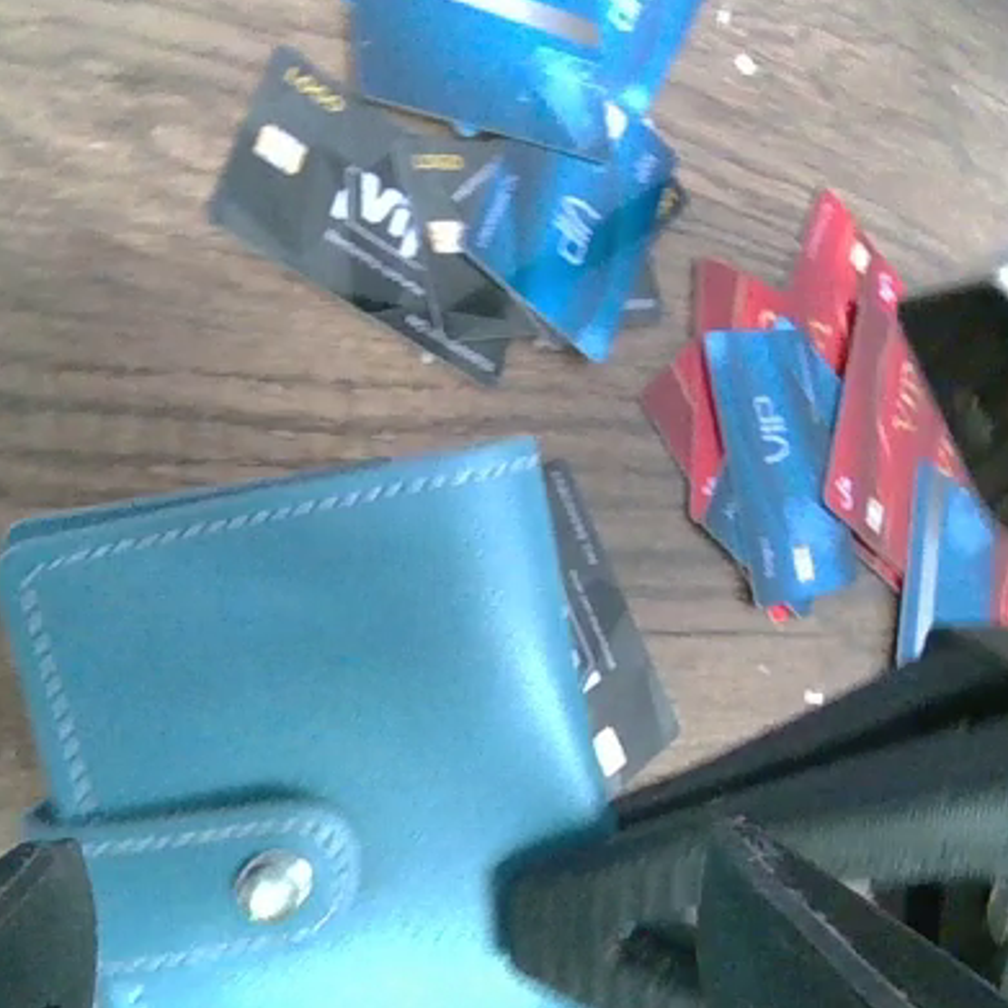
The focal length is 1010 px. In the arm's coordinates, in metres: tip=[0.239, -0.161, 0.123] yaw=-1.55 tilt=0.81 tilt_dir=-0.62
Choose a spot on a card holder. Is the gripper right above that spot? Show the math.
Card holder: pixel (310, 717)
Spot straight below the gripper: (194, 839)
Error right in the image ≈ 0.012 m
Error up in the image ≈ 0.017 m
Image right, in the arm's axes = (cos(yaw), sin(yaw)) = (cos(-1.55), sin(-1.55)) = (0.021, -1.000)
Image up, in the arm's axes = (-sin(yaw), cos(yaw)) = (1.000, 0.021)
Move = error right × image right + error up × image up = 0.012 × (0.021, -1.000) + 0.017 × (1.000, 0.021) = (0.017, -0.012) m
Goal = tip + move = (0.239, -0.161) + (0.017, -0.012) = (0.256, -0.173) m
Distance to move = √(0.017² + (-0.012)²) = 0.021 m
Lined up (within 0.02 m)? 0.021 ≥ 0.02, so no
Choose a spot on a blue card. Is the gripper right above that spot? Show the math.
Blue card: pixel (803, 558)
Spot straight below the gripper: (194, 839)
Error right in the image ≈ 0.224 m
Error up in the image ≈ 0.064 m
Image right, in the arm's axes = (cos(yaw), sin(yaw)) = (cos(-1.55), sin(-1.55)) = (0.021, -1.000)
Image up, in the arm's axes = (-sin(yaw), cos(yaw)) = (1.000, 0.021)
Move = error right × image right + error up × image up = 0.224 × (0.021, -1.000) + 0.064 × (1.000, 0.021) = (0.069, -0.223) m
Goal = tip + move = (0.239, -0.161) + (0.069, -0.223) = (0.308, -0.384) m
Distance to move = √(0.069² + (-0.223)²) = 0.233 m
Lined up (within 0.02 m)? 0.233 ≥ 0.02, so no
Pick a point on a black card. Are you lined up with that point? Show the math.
Black card: pixel (630, 710)
Spot straight below the gripper: (194, 839)
Error right in the image ≈ 0.148 m
Error up in the image ≈ 0.018 m
Image right, in the arm's axes = (cos(yaw), sin(yaw)) = (cos(-1.55), sin(-1.55)) = (0.021, -1.000)
Image up, in the arm's axes = (-sin(yaw), cos(yaw)) = (1.000, 0.021)
Move = error right × image right + error up × image up = 0.148 × (0.021, -1.000) + 0.018 × (1.000, 0.021) = (0.021, -0.148) m
Goal = tip + move = (0.239, -0.161) + (0.021, -0.148) = (0.260, -0.309) m
Distance to move = √(0.021² + (-0.148)²) = 0.149 m
Lined up (within 0.02 m)? 0.149 ≥ 0.02, so no
